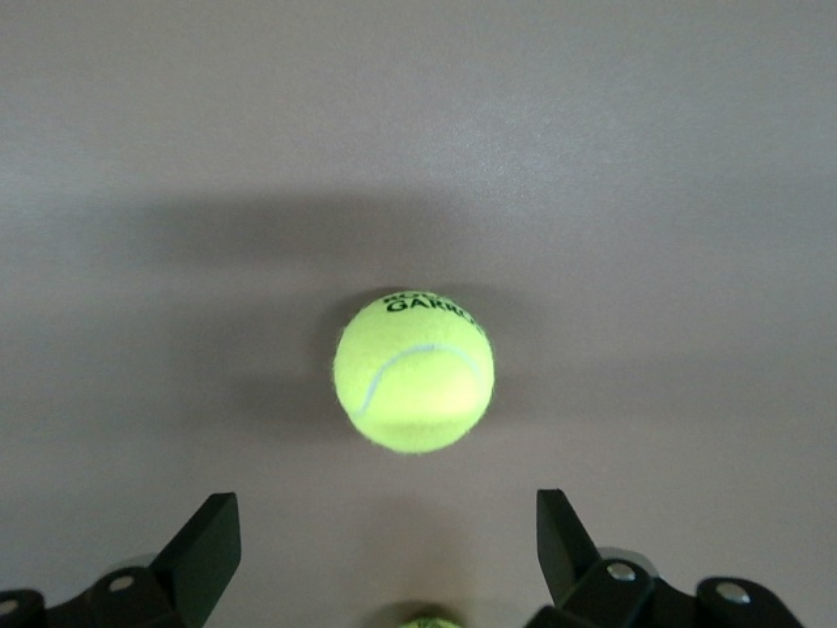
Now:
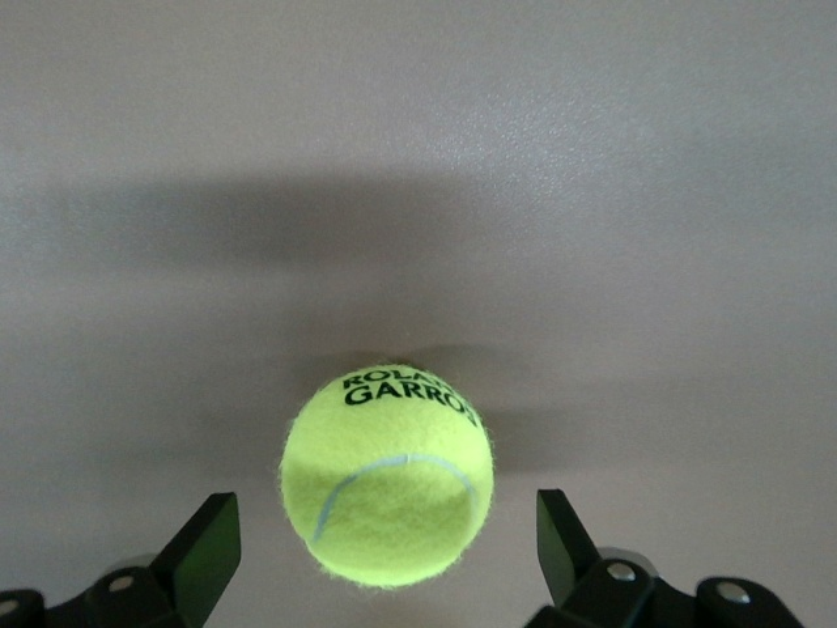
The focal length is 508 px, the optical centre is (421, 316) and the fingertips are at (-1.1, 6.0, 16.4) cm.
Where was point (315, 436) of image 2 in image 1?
[365, 333]
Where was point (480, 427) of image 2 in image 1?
[484, 336]
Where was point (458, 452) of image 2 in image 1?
[470, 347]
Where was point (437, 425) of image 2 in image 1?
[455, 327]
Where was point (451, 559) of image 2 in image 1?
[462, 432]
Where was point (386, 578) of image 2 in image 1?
[414, 442]
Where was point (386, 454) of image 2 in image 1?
[419, 343]
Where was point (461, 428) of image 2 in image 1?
[471, 332]
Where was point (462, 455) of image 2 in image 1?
[472, 351]
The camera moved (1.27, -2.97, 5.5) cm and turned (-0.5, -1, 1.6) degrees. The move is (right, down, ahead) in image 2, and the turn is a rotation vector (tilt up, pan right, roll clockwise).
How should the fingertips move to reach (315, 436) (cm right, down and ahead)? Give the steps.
In image 1: (365, 333)
Lens distortion: small
Corrected for the turn = (365, 333) rotated by (0.5, 1, -1.6) degrees = (374, 330)
Disparity in y = 330 - 436 = -106 px
Pixels from centre = 330 - 316 = 14 px
Depth = (focal length * move down - pixels from centre * move ahead) / disparity = (508 * (-2.97) - 14 * 5.5) / (-106) = (-1508.76 - 77) / (-106) = -1585.76 / (-106) = 15.0 cm
Right of the camera = (x - centre x) * depth / focal length = (315 - 421) * 15.0 / 508 = -3.1 cm
Down from the camera = (y - centre y) * depth / focal length = (436 - 316) * 15.0 / 508 = 3.5 cm
From the fingertips = (right, down, depth) - fingertips = (-3.1, 3.5, 15.0) - (-1.1, 6.0, 16.4) = (-2.0, -2.5, -1.4) cm
Is that point where the fingertips would close? no
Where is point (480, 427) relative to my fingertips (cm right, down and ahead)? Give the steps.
In image 1: (484, 336)
Lens distortion: small
Corrected for the turn = (484, 336) rotated by (0.5, 1, -1.6) degrees = (493, 330)
Disparity in y = 330 - 427 = -97 px
Pixels from centre = 330 - 316 = 14 px
Depth = (focal length * move down - pixels from centre * move ahead) / disparity = (508 * (-2.97) - 14 * 5.5) / (-97) = (-1508.76 - 77) / (-97) = -1585.76 / (-97) = 16.3 cm
Right of the camera = (x - centre x) * depth / focal length = (480 - 421) * 16.3 / 508 = 1.9 cm
Down from the camera = (y - centre y) * depth / focal length = (427 - 316) * 16.3 / 508 = 3.6 cm
From the fingertips = (right, down, depth) - fingertips = (1.9, 3.6, 16.3) - (-1.1, 6.0, 16.4) = (3.0, -2.4, -0.1) cm
Is that point where the fingertips would close? no
